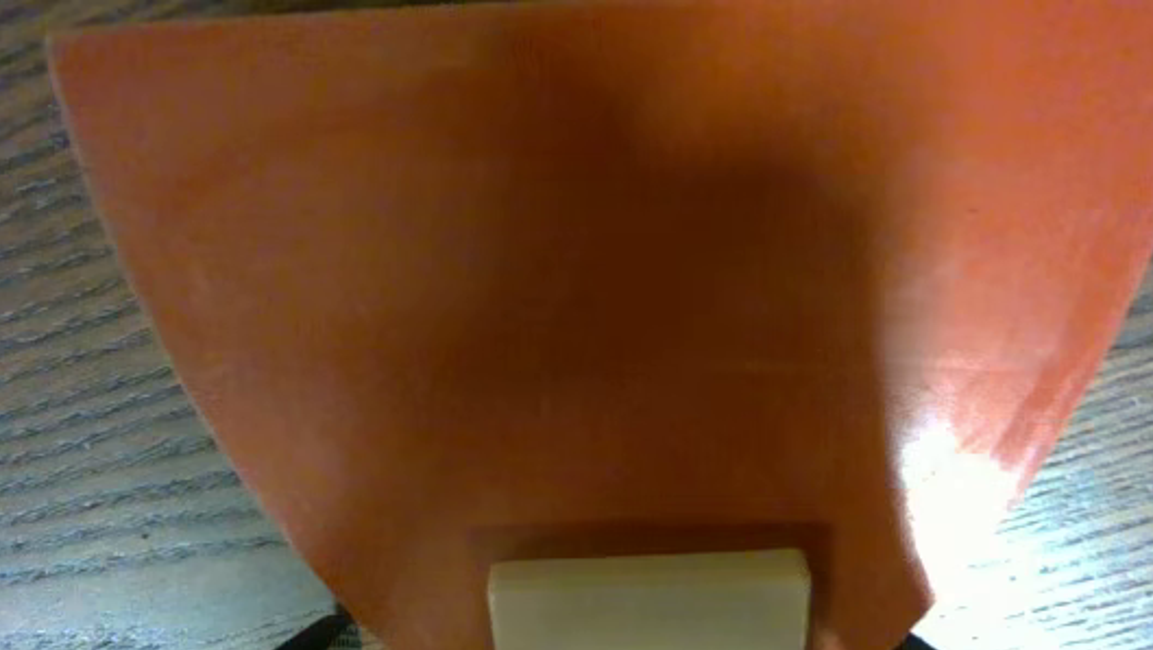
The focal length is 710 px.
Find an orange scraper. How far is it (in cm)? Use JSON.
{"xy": [628, 275], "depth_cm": 7.2}
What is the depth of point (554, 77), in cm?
6.6
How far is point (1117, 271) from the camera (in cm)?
7.5
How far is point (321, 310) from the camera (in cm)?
7.4
